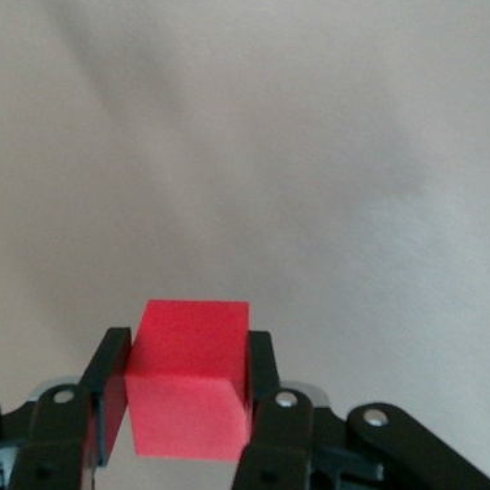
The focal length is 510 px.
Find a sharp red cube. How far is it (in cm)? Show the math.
Position in the image: (187, 362)
Opposite edges: (187, 301), (187, 458)
Span in the image = 458 - 301 = 157 px
Actual span ≈ 4.5 cm
Distance = focal length * actual span / span in the image = 510 * 4.5 / 157 = 14.6 cm
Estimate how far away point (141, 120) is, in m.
0.26
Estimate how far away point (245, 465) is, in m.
0.09
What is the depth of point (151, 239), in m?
0.29
